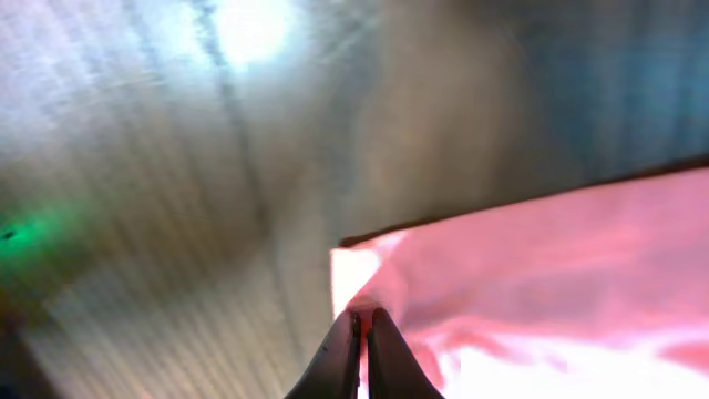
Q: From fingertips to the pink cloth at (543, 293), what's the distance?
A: About 4.8 centimetres
